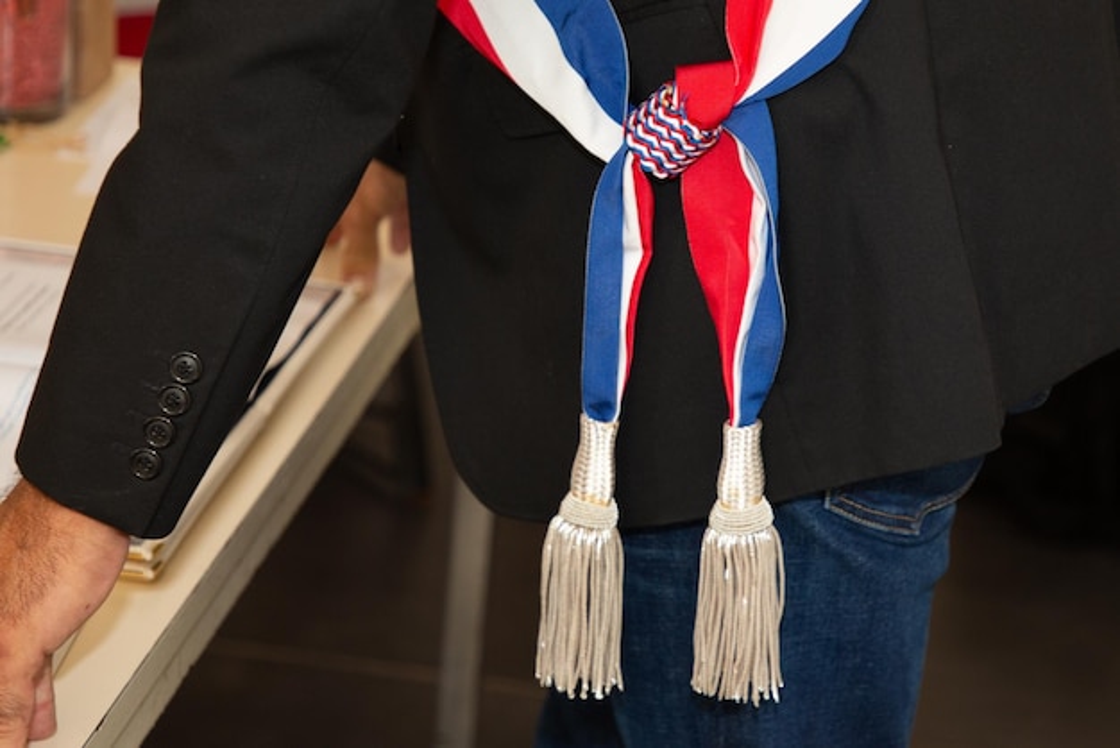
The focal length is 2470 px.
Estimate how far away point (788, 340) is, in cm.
122.7
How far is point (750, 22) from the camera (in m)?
1.172
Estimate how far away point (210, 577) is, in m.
1.357
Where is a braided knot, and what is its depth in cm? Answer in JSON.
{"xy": [666, 135], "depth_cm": 118.9}
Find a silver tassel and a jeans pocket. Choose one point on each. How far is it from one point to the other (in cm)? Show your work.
Silver tassel: pixel (584, 577), depth ≈ 123.6 cm
Jeans pocket: pixel (906, 500), depth ≈ 126.1 cm
Offset across the image ≈ 16.9 cm
Depth offset = 126.1 − 123.6 = 2.5 cm
Straight-line distance = √(offset across the image² + depth offset²) = √(16.9² + 2.5²) = 17.1 cm
